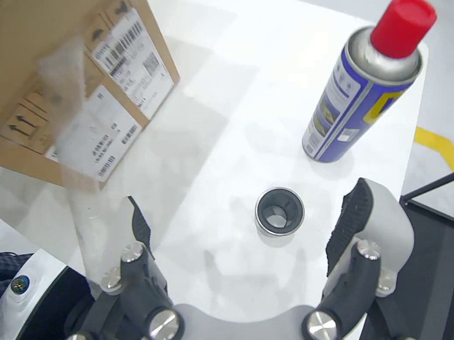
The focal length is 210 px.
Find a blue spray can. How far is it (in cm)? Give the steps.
Pixel: (363, 93)
Edges: (340, 52), (393, 104)
Size in the image = √((393 − 340)² + (104 − 52)²) = 74 px
Real size ≈ 6.2 cm
Depth = focal length × real size ÷ size in the image = 210 × 6.2 ÷ 74 = 17.6 cm
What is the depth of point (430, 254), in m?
0.727
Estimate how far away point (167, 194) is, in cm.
29.4
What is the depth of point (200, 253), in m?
0.272
